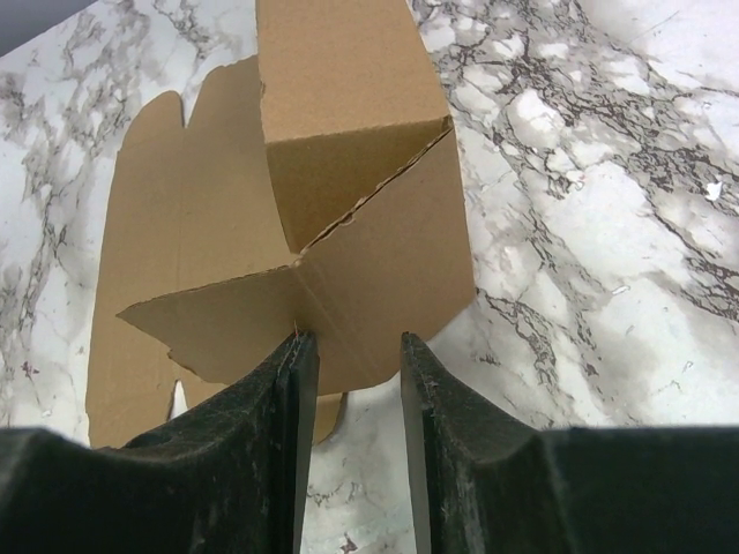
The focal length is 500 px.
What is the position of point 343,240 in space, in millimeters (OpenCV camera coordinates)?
(-7, -9, 131)

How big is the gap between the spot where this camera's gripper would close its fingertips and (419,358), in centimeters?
3.7

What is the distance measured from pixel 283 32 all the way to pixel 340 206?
0.061 meters

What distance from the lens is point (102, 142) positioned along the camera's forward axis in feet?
1.136

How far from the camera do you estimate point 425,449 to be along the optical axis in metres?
0.077

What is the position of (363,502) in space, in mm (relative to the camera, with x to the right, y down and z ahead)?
(-2, 82, 180)

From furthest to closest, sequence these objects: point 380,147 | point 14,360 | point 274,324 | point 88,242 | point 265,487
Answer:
1. point 88,242
2. point 14,360
3. point 274,324
4. point 380,147
5. point 265,487

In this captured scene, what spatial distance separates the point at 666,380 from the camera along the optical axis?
169mm

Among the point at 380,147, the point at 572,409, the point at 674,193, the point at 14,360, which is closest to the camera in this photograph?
the point at 380,147

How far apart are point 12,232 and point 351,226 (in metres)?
0.304

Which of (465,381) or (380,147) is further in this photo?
(465,381)

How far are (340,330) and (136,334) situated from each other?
14.7 cm

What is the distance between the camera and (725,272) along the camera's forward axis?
180mm

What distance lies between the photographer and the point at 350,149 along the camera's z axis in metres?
0.124

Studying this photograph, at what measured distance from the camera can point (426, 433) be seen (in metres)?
0.078

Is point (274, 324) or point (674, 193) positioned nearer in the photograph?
point (274, 324)

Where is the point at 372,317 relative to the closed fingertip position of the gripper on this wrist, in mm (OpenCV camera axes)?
(5, -7, 8)

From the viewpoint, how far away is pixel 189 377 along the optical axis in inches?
9.02

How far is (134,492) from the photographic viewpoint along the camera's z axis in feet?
0.149

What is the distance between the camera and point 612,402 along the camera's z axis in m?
0.171

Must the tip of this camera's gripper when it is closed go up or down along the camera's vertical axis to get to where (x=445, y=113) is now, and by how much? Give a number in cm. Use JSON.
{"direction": "up", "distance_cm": 6.0}

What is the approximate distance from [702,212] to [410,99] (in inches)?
5.42

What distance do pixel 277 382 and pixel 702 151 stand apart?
0.202 metres

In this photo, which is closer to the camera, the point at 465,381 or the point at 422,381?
the point at 422,381

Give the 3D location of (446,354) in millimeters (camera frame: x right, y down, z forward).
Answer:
(30, 31, 198)

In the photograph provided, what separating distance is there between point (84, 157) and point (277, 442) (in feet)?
1.080

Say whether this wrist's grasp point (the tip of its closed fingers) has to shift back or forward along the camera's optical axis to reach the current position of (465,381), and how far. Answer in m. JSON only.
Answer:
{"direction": "forward", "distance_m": 0.041}
